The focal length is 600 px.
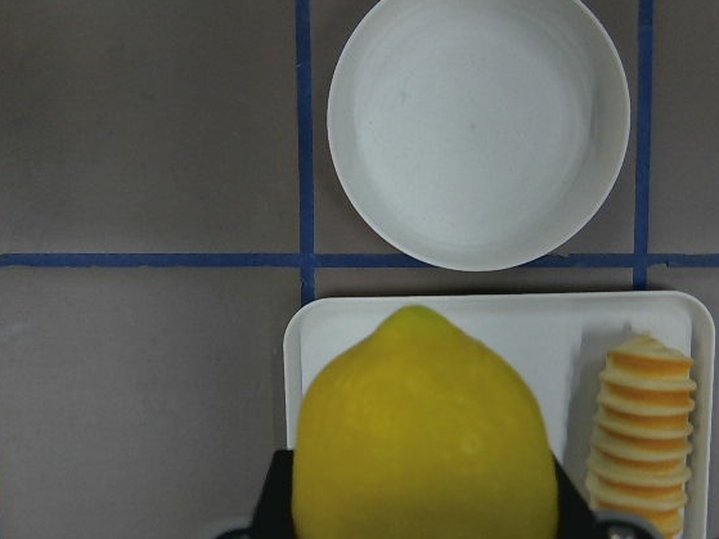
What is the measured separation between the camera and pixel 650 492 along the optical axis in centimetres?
38.6

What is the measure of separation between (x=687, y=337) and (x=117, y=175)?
0.417 metres

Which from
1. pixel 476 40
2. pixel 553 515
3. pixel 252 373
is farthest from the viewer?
pixel 252 373

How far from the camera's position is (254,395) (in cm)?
43.2

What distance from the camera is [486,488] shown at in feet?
0.376

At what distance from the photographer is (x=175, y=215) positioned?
41.8 cm

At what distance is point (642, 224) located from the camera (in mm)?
418

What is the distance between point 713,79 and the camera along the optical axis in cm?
40.5

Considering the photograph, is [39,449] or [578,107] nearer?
[578,107]

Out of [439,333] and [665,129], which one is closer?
[439,333]

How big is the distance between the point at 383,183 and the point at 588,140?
141 mm

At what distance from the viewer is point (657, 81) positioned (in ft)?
1.330

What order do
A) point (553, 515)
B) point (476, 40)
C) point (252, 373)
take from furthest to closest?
point (252, 373) → point (476, 40) → point (553, 515)

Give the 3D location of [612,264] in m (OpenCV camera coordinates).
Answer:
(0.179, -0.004, 0.420)

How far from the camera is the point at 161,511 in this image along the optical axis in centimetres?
44.3

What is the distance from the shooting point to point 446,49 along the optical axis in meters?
0.399

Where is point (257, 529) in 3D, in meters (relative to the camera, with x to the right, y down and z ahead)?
(-0.020, 0.051, 0.117)

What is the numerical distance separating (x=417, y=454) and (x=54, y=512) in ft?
1.413

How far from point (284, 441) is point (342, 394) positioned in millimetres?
327

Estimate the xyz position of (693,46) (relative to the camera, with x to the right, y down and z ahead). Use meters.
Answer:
(0.228, -0.152, 0.402)

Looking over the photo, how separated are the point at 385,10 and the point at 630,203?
8.41 inches

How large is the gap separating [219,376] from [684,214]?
1.147 feet

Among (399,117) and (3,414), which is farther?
(3,414)
